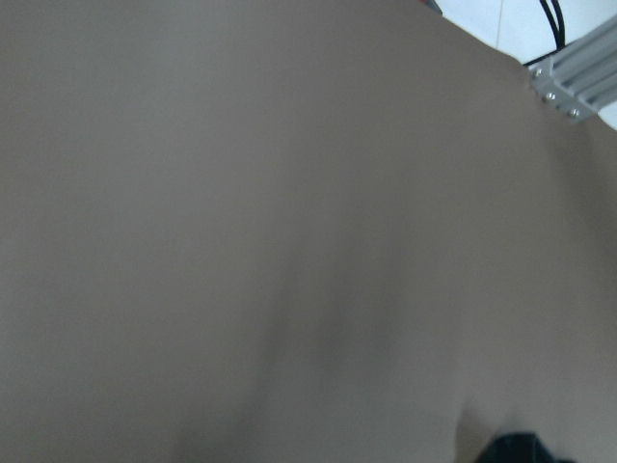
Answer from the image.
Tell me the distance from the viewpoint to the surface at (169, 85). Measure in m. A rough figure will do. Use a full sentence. The depth of the surface at (169, 85) is 0.29 metres.
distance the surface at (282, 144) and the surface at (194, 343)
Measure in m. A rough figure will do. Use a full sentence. From the surface at (282, 144) to the surface at (194, 343) it is 0.14 metres.
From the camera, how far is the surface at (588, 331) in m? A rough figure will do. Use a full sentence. The z-distance from the camera to the surface at (588, 331) is 0.37 metres.
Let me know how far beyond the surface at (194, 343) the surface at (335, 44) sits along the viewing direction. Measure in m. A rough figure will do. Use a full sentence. Measured from the camera, the surface at (335, 44) sits behind the surface at (194, 343) by 0.09 metres.
